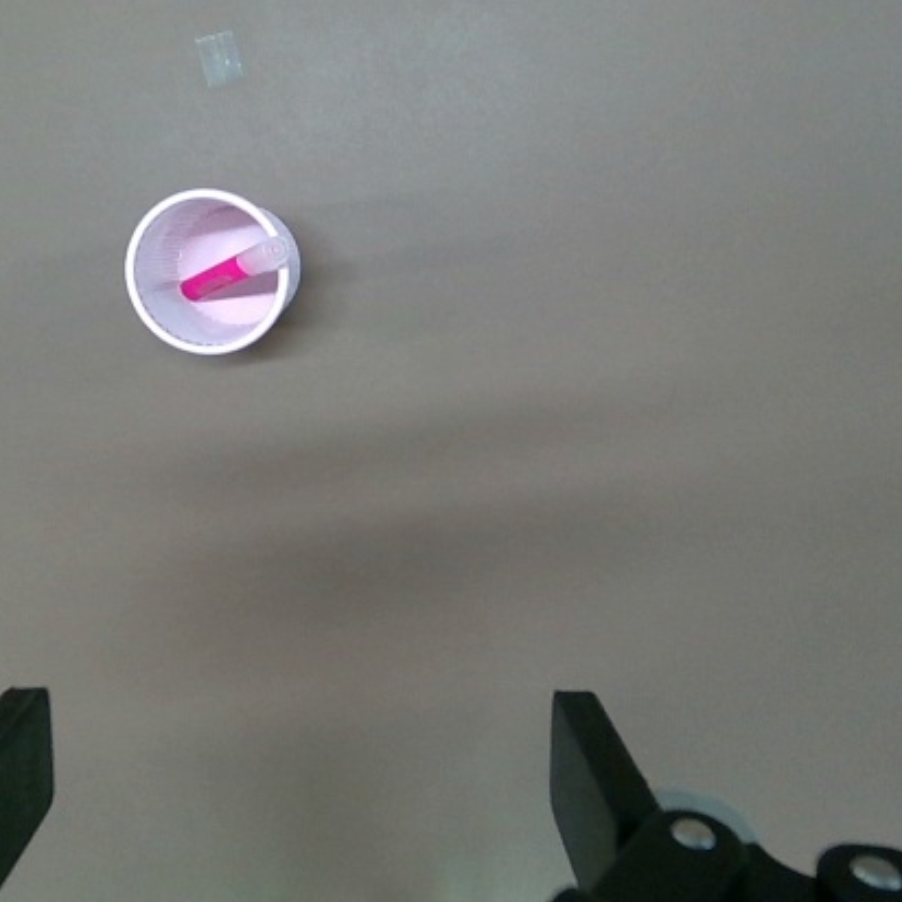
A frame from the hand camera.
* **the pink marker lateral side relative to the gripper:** left
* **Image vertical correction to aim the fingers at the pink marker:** up
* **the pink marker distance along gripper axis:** 306 millimetres
